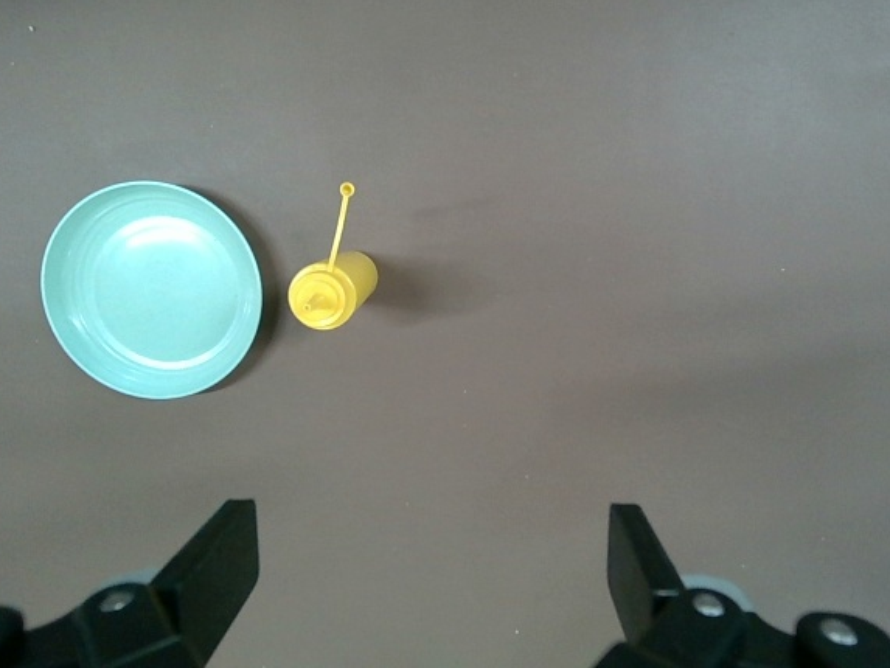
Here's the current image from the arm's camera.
If the image is split into two equal columns numbered 0 and 1 from the right, which holds the mint green plate at x=151, y=275, column 1 or column 0? column 1
Before grasping, the arm should get the mint green plate at x=151, y=275 into the image centre. Should the camera yaw left or right? left
